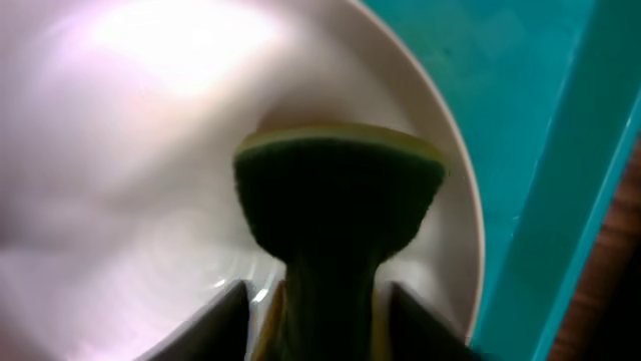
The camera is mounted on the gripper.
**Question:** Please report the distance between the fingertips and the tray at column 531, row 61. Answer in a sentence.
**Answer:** That's about 3.9 inches.

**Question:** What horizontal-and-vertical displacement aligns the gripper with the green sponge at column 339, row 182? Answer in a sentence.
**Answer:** That's 0.2 inches to the right and 1.3 inches up.

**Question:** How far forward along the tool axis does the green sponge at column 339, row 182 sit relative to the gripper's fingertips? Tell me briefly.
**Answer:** 0.3 inches ahead.

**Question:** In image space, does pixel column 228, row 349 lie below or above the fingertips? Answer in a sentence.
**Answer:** In the picture, pixel column 228, row 349 is below the fingertips.

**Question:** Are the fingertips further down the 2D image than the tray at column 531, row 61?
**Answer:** Yes.

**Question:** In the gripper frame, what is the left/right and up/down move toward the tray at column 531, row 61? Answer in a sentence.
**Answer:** The sideways and vertical offset from the gripper's axis to the tray at column 531, row 61 is 2.6 inches to the right and 2.5 inches up.

